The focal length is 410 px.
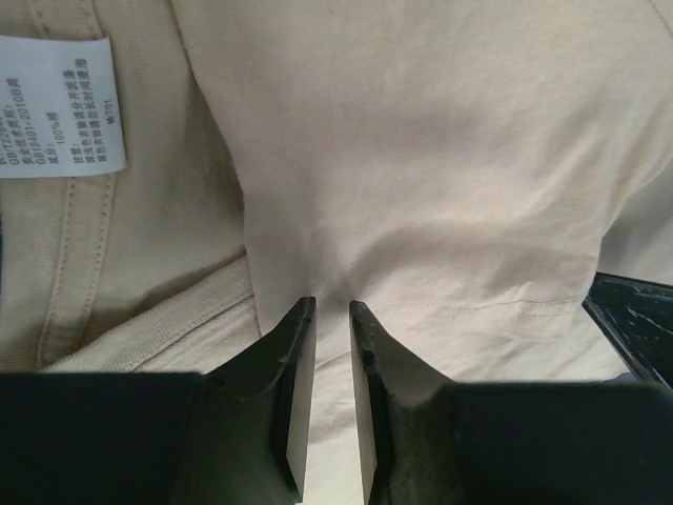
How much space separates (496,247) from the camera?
0.552ft

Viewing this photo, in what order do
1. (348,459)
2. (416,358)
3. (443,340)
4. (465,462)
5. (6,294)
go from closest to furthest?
(465,462), (416,358), (6,294), (443,340), (348,459)

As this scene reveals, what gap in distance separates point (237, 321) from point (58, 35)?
0.101 m

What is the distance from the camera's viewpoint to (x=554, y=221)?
0.167 m

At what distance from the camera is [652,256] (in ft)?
0.823

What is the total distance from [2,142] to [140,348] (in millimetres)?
76

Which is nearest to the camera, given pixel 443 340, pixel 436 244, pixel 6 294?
pixel 6 294

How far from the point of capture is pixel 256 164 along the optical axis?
0.385 ft

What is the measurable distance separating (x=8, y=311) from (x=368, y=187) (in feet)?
0.370

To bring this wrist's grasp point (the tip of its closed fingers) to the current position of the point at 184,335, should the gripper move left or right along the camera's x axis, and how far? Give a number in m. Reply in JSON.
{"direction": "left", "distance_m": 0.052}

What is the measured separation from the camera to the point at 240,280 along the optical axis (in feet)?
0.460

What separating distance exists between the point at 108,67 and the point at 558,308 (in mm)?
183

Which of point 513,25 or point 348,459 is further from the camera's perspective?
point 348,459

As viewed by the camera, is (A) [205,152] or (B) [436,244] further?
(B) [436,244]

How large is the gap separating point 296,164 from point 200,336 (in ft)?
0.237

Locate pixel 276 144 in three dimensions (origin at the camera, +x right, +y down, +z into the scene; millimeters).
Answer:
(-17, -31, 115)

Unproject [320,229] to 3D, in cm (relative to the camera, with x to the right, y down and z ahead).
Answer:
(-0.6, -0.9, 13.6)

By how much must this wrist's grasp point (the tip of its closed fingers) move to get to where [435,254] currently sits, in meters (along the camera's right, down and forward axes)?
(0.040, -0.020, 0.011)

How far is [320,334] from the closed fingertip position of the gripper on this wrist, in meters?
0.022

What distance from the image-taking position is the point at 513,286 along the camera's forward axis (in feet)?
0.559

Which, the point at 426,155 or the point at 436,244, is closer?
the point at 426,155

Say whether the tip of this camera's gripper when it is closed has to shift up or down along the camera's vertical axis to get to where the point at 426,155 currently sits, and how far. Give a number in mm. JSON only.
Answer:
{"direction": "up", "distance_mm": 52}

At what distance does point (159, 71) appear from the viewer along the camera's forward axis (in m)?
0.094

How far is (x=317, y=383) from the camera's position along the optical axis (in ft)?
0.632

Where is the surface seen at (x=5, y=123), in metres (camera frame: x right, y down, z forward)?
(-0.067, -0.027, 0.082)

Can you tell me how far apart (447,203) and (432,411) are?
0.397 ft

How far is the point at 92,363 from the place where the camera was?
12.8 cm
